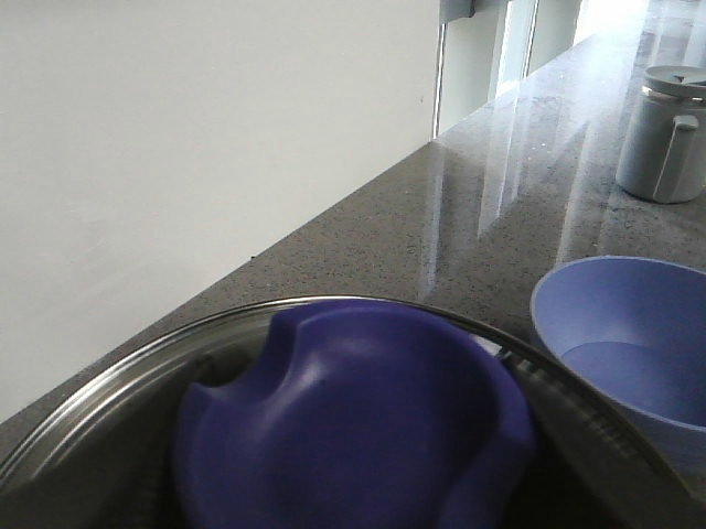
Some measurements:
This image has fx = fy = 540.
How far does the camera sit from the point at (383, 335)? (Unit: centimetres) Approximately 11.1 cm
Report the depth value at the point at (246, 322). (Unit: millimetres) Approximately 188 mm
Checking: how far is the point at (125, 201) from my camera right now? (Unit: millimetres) Approximately 357 mm
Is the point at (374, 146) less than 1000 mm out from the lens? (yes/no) Yes
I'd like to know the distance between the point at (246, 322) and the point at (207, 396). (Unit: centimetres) Approximately 9.1 cm
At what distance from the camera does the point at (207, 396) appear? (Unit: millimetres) Approximately 98 mm
